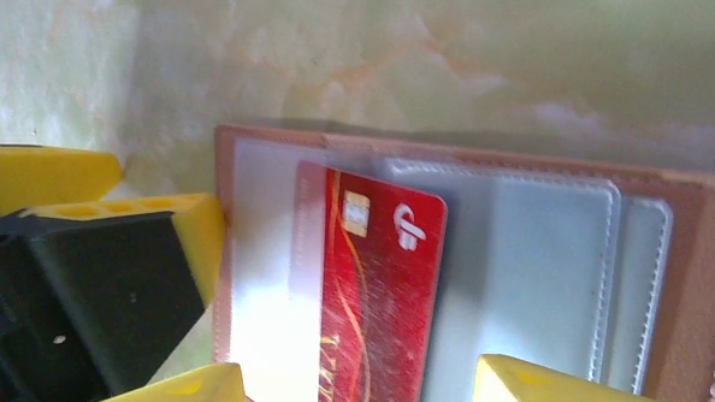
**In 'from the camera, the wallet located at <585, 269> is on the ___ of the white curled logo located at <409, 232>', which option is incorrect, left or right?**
left

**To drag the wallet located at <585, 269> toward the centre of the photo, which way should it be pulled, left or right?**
left

